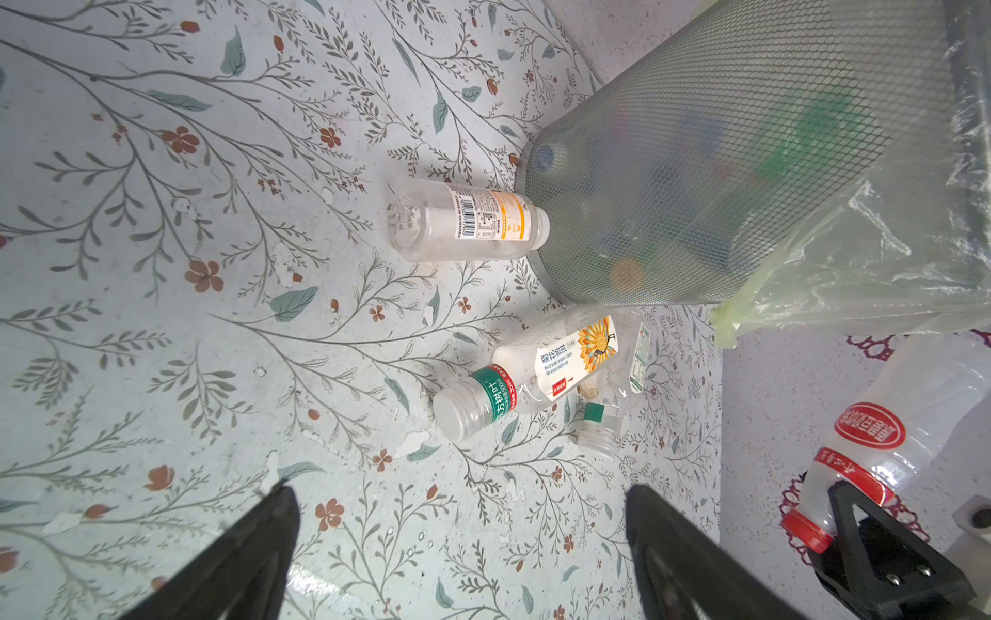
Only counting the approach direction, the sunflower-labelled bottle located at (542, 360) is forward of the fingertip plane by 18.2cm.
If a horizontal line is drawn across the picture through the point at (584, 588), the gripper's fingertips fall above it.
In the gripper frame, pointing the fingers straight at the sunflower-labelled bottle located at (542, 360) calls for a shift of 6.6cm right and 8.2cm down.
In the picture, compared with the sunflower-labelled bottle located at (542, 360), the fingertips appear lower.
